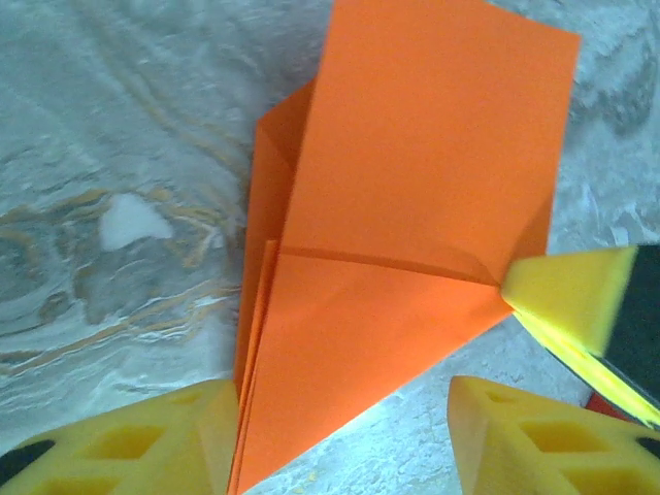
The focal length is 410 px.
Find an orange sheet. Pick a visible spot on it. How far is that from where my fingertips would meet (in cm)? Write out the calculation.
Where the fingertips would meet: pixel (340, 400), depth: about 9.3 cm
Orange sheet: pixel (410, 162), depth: about 13.5 cm
Ahead = object depth - fingertip depth = 13.5 - 9.3 = 4.2 cm
Right of the fingertips: about 2.4 cm
Down from the fingertips: about -6.4 cm
Total distance = sqrt(ahead^2 + right^2 + down^2) = sqrt(4.2^2 + 2.4^2 + (-6.4)^2) = 8.0 cm
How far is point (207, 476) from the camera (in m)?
0.075
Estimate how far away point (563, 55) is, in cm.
14.8
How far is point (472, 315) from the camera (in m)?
0.145
